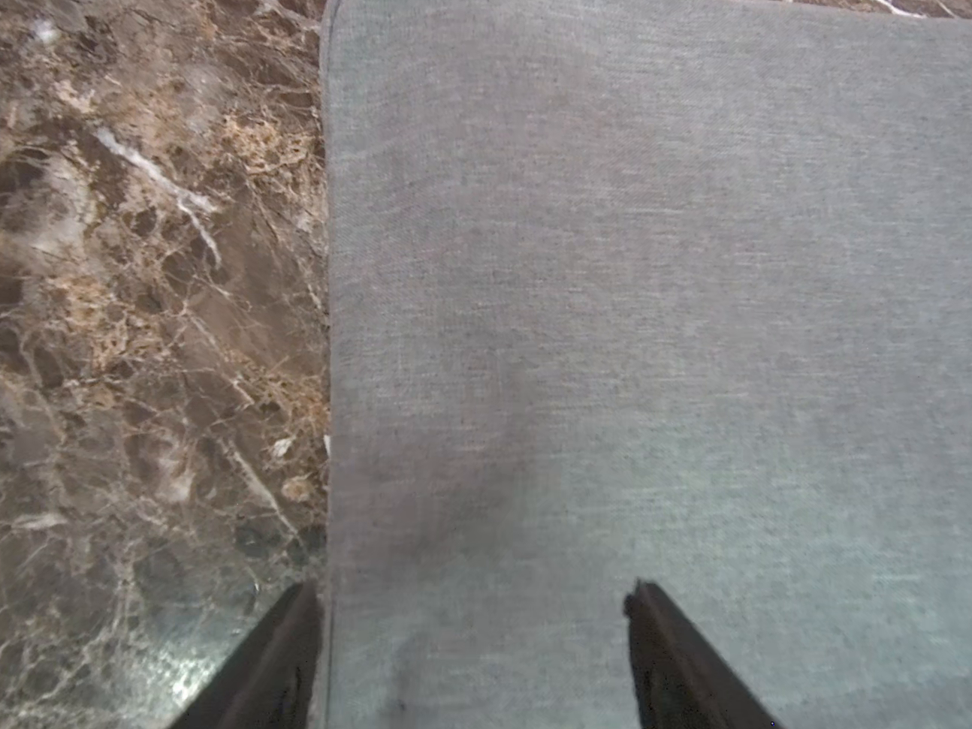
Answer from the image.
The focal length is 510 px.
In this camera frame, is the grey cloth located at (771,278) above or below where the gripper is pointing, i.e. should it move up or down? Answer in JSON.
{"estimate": "up"}
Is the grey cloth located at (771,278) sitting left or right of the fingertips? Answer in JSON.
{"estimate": "right"}
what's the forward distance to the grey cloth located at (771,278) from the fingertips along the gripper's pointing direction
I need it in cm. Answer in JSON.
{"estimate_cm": 9.8}
